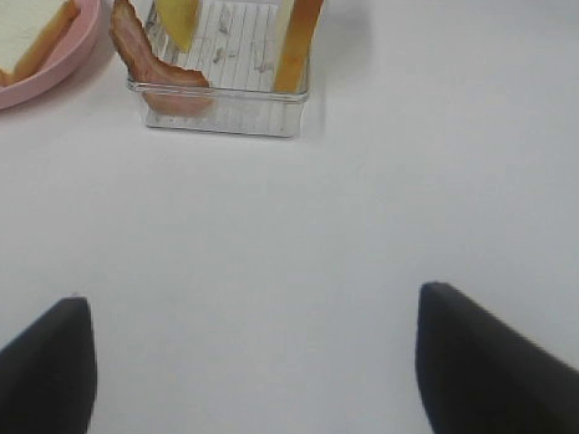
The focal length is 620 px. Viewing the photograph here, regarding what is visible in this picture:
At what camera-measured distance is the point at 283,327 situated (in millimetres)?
379

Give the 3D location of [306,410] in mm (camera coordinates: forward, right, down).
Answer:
(352, 9, 105)

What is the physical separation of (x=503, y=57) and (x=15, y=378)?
52.4 centimetres

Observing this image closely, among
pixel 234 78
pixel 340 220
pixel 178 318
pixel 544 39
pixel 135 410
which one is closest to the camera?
pixel 135 410

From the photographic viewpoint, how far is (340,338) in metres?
0.377

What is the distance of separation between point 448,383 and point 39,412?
0.214 ft

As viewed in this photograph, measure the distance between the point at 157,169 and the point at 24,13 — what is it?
0.194 m

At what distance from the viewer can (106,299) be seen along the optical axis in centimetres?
38.3

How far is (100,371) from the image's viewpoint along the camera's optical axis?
35.7cm

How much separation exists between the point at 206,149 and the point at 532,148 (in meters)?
0.242

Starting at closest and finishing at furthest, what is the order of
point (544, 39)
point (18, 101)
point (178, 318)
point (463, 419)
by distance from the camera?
point (463, 419)
point (178, 318)
point (18, 101)
point (544, 39)

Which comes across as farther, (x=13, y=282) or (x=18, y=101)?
(x=18, y=101)

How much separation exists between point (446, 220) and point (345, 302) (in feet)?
0.317

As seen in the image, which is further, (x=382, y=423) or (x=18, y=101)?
(x=18, y=101)

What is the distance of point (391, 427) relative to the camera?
35.0cm

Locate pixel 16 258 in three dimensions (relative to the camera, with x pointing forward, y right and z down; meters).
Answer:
(0.396, -0.176, 0.027)

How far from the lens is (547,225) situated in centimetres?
43.5

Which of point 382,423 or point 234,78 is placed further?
point 234,78

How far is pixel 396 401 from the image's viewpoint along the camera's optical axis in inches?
14.10

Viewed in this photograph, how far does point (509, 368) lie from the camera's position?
90mm

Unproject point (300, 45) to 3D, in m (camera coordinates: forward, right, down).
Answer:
(0.446, 0.008, -0.125)

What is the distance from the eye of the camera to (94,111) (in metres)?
0.476

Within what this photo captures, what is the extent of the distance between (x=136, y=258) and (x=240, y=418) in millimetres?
122
